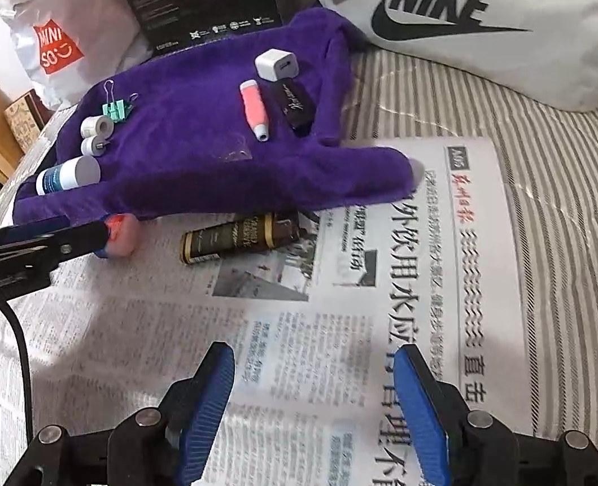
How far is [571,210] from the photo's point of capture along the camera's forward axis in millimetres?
174

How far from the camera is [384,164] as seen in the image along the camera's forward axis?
0.192 metres

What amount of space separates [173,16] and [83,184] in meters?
0.287

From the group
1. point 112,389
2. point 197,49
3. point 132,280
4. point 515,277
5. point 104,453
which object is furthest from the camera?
point 197,49

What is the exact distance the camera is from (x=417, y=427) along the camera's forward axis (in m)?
0.083

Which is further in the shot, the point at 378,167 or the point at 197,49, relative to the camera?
the point at 197,49

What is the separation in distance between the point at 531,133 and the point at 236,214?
23.0 cm

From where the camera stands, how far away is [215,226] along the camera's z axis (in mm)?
221

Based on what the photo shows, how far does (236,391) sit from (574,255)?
208 mm

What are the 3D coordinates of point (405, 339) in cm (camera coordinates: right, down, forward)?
(5.3, 4.7, 16.1)

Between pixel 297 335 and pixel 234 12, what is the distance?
419mm

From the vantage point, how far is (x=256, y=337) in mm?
182

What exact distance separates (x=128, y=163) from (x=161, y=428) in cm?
28.9

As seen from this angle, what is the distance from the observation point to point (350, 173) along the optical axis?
0.191 metres

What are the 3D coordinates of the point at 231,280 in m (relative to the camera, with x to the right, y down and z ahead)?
(-0.041, 0.023, 0.208)

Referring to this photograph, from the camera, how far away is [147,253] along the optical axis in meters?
0.238

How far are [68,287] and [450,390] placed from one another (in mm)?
285

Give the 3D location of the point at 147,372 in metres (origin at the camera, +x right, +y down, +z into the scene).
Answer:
(-0.092, 0.076, 0.184)

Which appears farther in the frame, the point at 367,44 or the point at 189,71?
the point at 189,71

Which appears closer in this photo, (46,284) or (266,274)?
(46,284)

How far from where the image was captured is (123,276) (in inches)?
9.14

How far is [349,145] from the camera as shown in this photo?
24.1 centimetres

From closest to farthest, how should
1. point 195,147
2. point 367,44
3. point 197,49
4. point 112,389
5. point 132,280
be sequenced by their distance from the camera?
1. point 112,389
2. point 132,280
3. point 195,147
4. point 367,44
5. point 197,49
